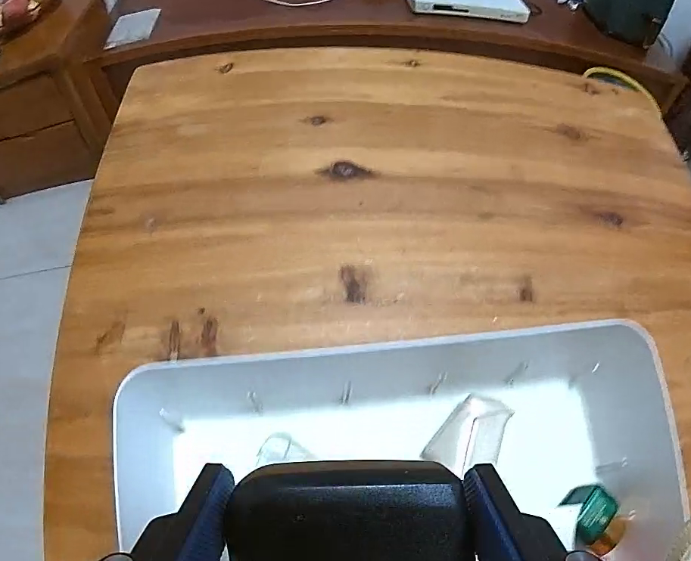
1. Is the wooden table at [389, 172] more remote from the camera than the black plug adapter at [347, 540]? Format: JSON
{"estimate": true}
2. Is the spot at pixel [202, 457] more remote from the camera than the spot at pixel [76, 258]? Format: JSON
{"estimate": false}
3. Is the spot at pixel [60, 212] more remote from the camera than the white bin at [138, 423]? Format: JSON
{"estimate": true}
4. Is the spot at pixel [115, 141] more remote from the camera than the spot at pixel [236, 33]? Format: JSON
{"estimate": false}
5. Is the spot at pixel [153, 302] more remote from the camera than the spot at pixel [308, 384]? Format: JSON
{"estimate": true}
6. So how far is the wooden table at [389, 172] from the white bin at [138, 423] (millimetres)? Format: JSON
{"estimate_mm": 277}
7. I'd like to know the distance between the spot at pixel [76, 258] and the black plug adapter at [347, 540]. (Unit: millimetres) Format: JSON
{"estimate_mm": 347}
